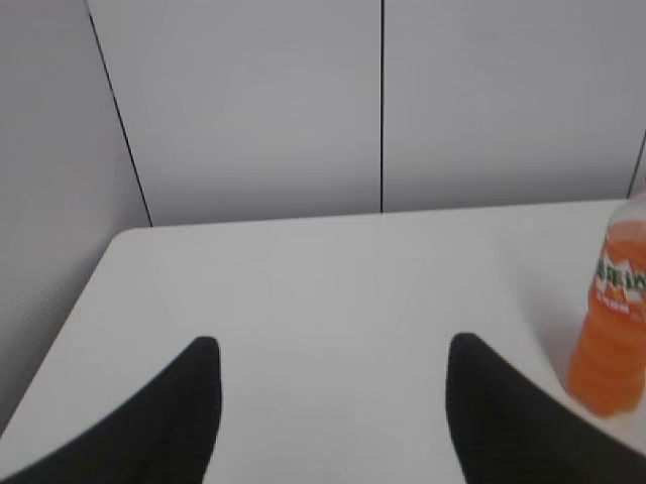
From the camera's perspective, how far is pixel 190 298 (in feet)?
2.034

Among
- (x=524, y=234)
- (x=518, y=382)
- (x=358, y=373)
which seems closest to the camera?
(x=518, y=382)

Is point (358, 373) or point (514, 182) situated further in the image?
point (514, 182)

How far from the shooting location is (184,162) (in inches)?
31.64

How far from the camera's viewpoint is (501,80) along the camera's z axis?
0.716 metres

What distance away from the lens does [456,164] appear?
78.7 centimetres

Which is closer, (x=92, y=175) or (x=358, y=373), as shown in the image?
(x=358, y=373)

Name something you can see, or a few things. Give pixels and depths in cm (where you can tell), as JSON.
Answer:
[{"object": "tall clear plastic orange-soda bottle", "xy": [610, 313]}, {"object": "white counter", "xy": [302, 293], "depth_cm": 60.8}]

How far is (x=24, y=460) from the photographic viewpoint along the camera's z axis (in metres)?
0.449

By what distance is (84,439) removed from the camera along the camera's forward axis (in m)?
0.078

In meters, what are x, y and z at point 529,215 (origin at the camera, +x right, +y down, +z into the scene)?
(0.293, -0.015, 0.708)

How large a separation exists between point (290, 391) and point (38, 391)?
0.262 metres

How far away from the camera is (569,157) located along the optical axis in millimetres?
775

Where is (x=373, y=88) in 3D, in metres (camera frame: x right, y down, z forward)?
(0.075, -0.201, 0.728)

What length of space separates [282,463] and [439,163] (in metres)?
0.520

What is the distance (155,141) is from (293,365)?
45.4 centimetres

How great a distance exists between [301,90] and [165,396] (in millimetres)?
686

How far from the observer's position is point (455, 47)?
69.7cm
